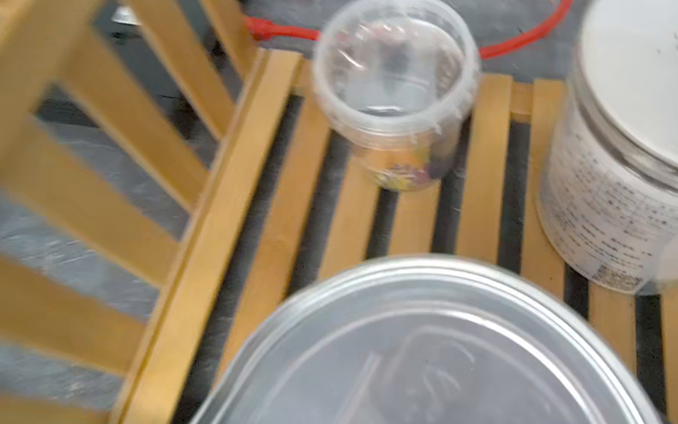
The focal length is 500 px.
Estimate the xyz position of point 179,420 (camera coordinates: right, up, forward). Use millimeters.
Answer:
(-65, -82, 235)

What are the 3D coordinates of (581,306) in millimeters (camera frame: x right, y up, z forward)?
(115, -41, 225)

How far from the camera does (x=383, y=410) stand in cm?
8.3

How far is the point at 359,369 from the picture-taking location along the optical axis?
8.5 centimetres

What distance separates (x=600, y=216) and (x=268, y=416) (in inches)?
5.55

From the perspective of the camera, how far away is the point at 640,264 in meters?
0.182

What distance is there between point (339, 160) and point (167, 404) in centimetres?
13.7

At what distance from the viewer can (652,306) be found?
0.709 ft

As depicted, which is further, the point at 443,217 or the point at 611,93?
the point at 443,217

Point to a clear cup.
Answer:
(394, 87)

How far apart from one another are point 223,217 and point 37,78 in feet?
0.365

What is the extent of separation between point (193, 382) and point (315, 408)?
0.574 feet

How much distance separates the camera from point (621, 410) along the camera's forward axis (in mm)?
74

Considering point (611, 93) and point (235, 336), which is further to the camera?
point (235, 336)

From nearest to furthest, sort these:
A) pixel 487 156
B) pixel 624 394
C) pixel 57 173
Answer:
1. pixel 624 394
2. pixel 57 173
3. pixel 487 156

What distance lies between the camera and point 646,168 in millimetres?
137

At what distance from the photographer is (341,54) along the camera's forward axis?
0.219 m

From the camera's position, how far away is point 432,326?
3.30 inches
